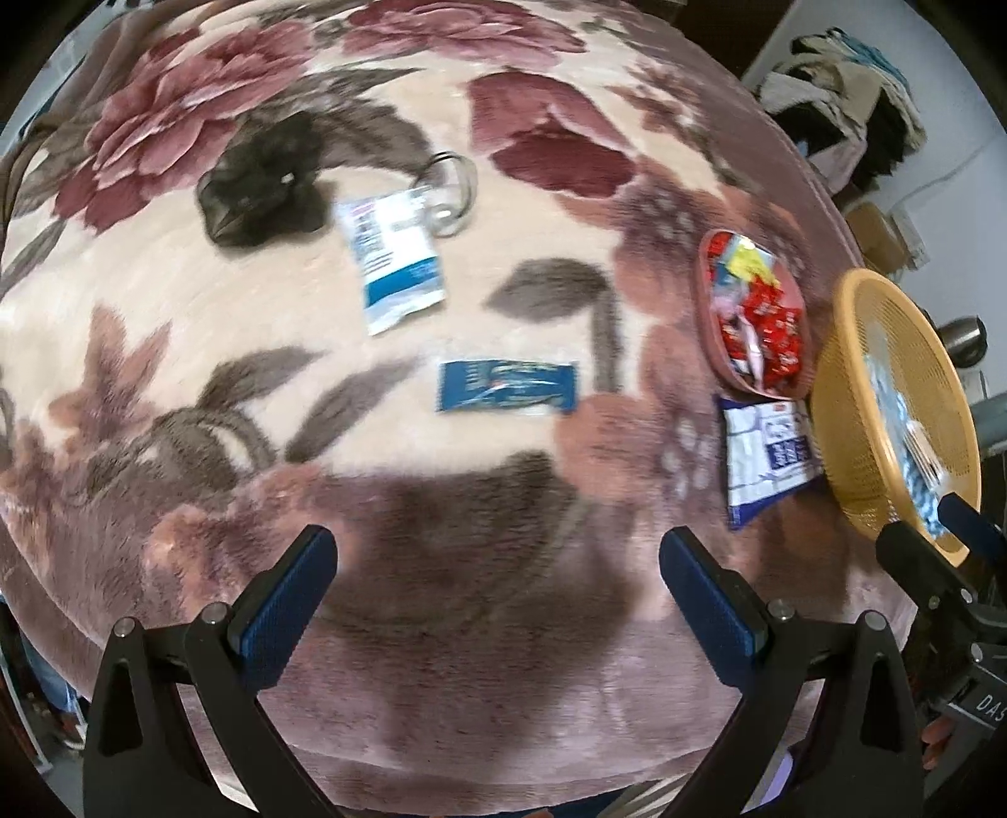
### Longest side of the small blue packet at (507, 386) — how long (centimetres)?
around 8.1 centimeters

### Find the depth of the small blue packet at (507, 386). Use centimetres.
The depth is 21.4 centimeters.

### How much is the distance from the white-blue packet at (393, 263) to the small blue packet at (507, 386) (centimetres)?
10.0 centimeters or so.

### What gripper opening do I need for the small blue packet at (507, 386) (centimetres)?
roughly 3.0 centimeters

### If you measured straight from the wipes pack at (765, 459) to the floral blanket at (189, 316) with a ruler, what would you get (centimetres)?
roughly 42.8 centimeters

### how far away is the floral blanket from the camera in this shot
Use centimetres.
It's roughly 20.7 centimeters from the lens.

